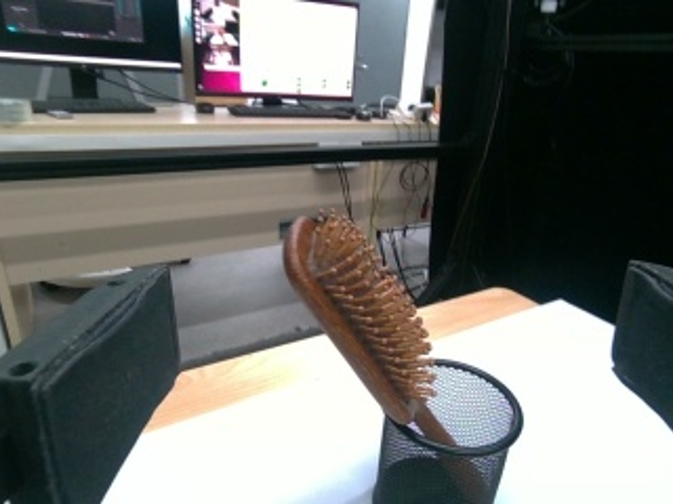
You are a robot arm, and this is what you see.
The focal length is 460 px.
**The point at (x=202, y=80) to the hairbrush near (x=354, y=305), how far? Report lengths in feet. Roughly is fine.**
5

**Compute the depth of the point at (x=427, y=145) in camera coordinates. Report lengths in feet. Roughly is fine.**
4

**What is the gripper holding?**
Nothing

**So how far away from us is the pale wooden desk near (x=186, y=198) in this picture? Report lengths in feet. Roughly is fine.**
5

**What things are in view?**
A wooden hairbrush in a black mesh cup, a white-topped table, two black gripper jaws, and a desk with monitors, keyboards and cables behind.

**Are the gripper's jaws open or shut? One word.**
Open

